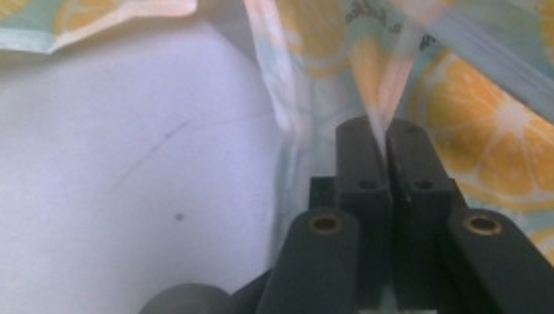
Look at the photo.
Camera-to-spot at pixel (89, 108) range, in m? Roughly 0.135 m.
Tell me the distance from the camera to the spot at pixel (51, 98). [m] 0.138 m.
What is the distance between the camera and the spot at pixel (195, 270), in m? That's 0.109 m.
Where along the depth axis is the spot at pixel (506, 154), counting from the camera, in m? Roughly 0.094 m from the viewpoint.
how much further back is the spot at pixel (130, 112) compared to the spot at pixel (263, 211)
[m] Estimated 0.021 m.
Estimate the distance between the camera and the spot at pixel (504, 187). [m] 0.094 m from the camera.
